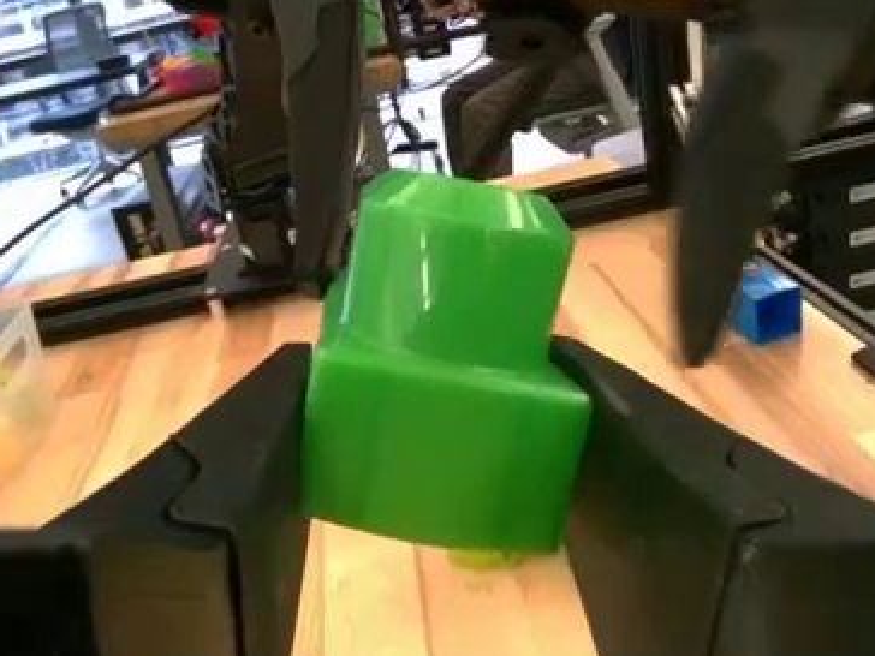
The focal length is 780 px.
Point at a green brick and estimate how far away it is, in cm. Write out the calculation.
Position in the image: (448, 364)
Endpoints: (416, 541), (498, 185)
Apparent span = √((498 - 416)² + (541 - 185)²) = 365 px
Real span ≈ 4.1 cm
Depth = focal length × real span / apparent span = 780 × 4.1 / 365 = 8.8 cm
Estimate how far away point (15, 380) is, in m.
0.541
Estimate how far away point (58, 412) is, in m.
0.585
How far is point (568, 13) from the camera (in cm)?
17.8
